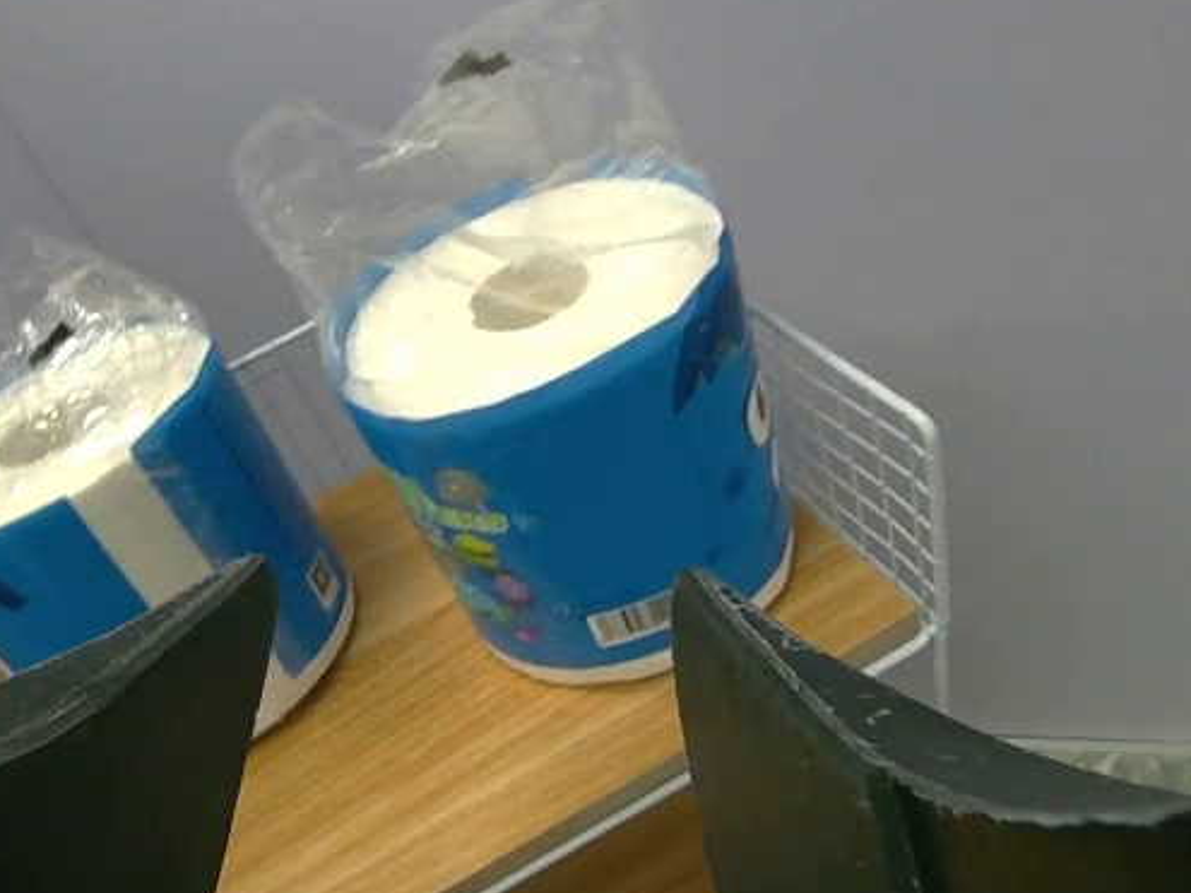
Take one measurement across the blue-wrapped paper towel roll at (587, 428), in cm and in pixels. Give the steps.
Actual size: about 9.7 cm
Endpoints: (392, 475), (764, 387)
Apparent size = sqrt((764 - 392)^2 + (475 - 387)^2) = 382 px
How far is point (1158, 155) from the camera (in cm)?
37.1
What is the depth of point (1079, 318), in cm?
42.7
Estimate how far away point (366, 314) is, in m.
0.24
